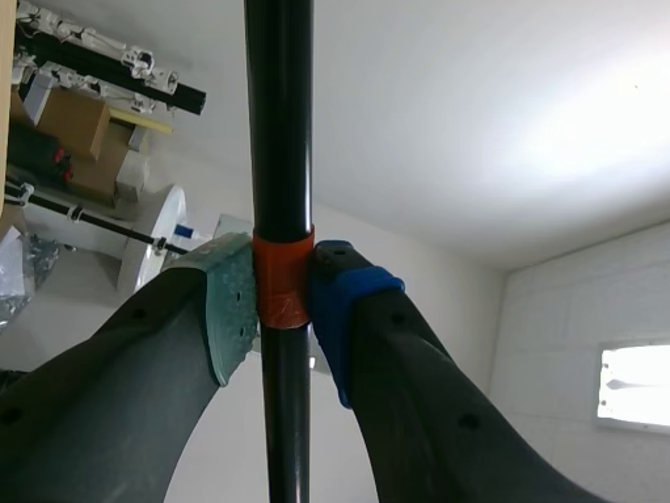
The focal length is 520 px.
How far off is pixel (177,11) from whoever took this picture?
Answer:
60 inches
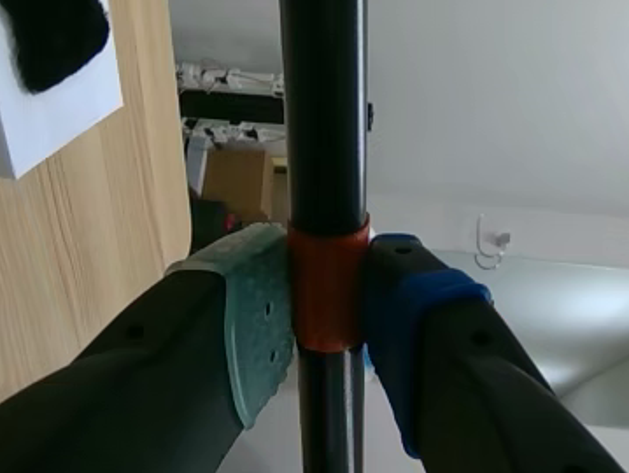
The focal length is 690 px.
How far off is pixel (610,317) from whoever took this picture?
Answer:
101 inches
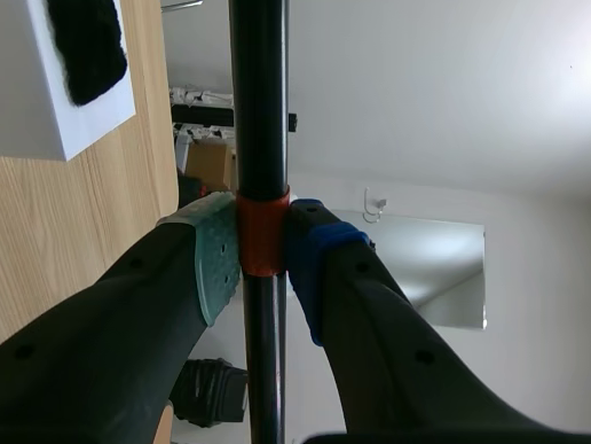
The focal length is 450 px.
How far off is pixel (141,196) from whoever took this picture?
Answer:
24 inches
